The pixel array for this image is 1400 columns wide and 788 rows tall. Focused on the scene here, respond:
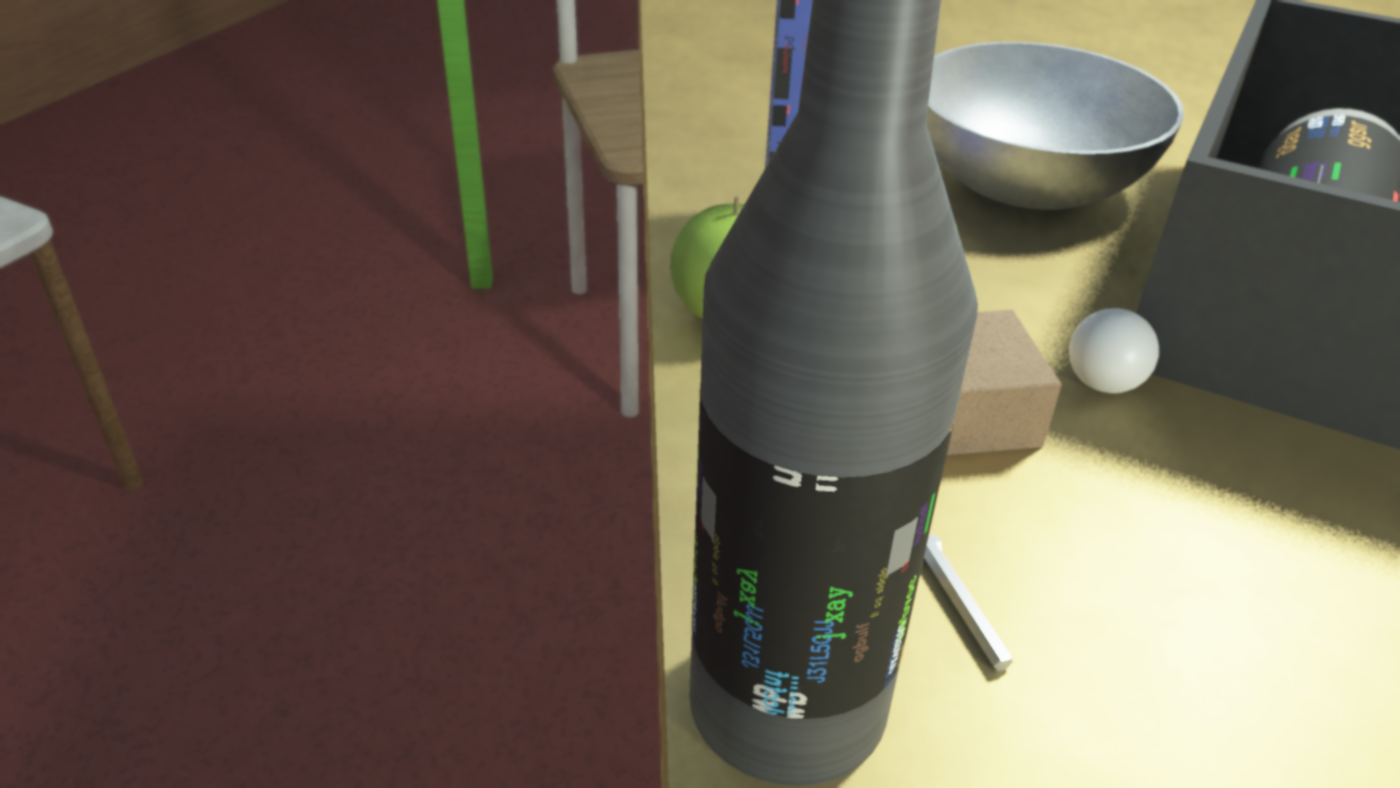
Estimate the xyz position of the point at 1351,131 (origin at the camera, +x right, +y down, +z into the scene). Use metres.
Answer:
(0.365, -0.147, 0.635)

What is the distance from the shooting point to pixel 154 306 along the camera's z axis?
6.898ft

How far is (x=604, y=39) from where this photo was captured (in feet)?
10.344

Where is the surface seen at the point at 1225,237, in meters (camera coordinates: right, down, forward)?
(0.250, -0.074, 0.539)

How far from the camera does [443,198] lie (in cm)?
244.3

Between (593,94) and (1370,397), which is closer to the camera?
(1370,397)

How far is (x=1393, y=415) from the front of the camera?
54.8 centimetres

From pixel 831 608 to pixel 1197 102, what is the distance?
2.252 feet

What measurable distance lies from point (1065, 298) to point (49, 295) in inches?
54.01

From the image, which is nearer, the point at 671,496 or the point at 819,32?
the point at 819,32

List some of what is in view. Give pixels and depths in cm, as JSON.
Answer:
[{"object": "ball", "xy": [1113, 350], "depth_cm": 55.6}]

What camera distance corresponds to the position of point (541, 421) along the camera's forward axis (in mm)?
1879

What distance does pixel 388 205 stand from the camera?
2413mm

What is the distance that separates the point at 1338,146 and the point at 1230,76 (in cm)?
7.6

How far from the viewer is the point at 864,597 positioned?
343 millimetres

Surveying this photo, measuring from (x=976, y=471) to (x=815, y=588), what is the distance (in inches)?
8.67

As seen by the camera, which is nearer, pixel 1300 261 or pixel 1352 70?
pixel 1300 261

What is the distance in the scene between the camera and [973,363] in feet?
1.751
